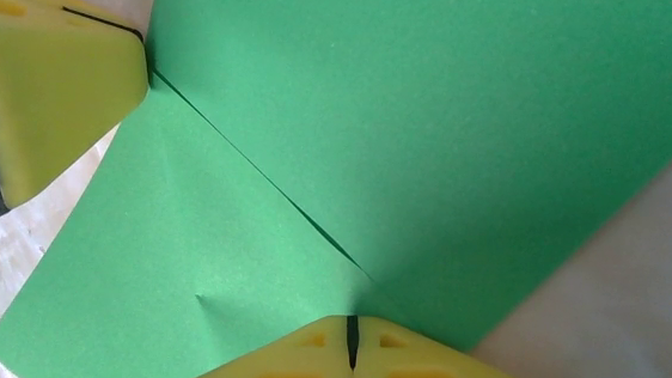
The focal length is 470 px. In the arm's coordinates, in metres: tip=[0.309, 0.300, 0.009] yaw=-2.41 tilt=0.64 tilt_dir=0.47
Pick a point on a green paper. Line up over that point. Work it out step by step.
Green paper: pixel (460, 60)
Spot straight below the gripper: (361, 337)
Error right in the image ≈ 0.018 m
Error up in the image ≈ 0.055 m
Image right, in the arm's axes = (cos(yaw), sin(yaw)) = (cos(-2.41), sin(-2.41)) = (-0.744, -0.668)
Image up, in the arm's axes = (-sin(yaw), cos(yaw)) = (0.668, -0.744)
Move = error right × image right + error up × image up = 0.018 × (-0.744, -0.668) + 0.055 × (0.668, -0.744) = (0.023, -0.053) m
New position = tip + move = (0.309, 0.300) + (0.023, -0.053) = (0.332, 0.247) m
Distance to move = √(0.023² + (-0.053)²) = 0.058 m
Lined up before the move (within 0.02 m)? 0.058 ≥ 0.02, so no
